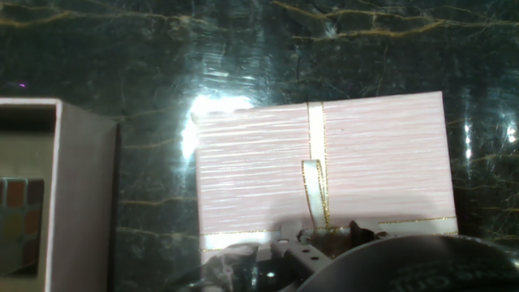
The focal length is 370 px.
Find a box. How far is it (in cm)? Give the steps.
Pixel: (381, 135)
Endpoints: (197, 187), (448, 160)
Apparent span = √((448 − 197)² + (187 − 160)²) = 252 px
True span ≈ 12.9 cm
Distance = focal length × true span ÷ apparent span = 370 × 12.9 ÷ 252 = 18.9 cm
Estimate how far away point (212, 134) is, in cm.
19.1
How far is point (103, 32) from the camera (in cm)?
25.3
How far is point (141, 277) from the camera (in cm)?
24.2
